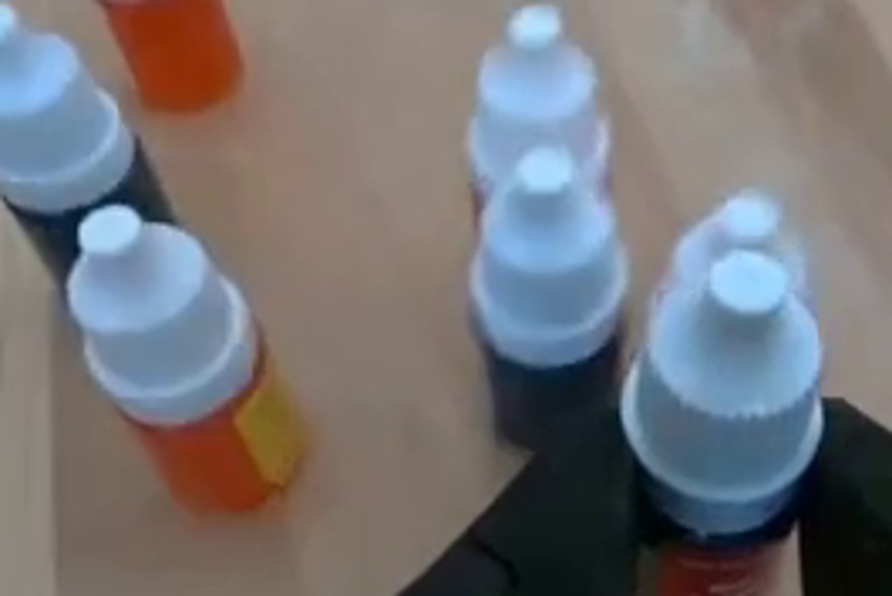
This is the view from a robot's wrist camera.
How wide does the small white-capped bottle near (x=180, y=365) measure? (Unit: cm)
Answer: about 1.7 cm
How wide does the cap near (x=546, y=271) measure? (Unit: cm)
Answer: about 1.6 cm
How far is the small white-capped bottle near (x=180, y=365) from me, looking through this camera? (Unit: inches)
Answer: about 4.7 in
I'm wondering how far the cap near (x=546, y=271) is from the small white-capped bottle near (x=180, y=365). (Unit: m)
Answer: about 0.041 m
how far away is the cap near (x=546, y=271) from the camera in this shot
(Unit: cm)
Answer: about 11.6 cm
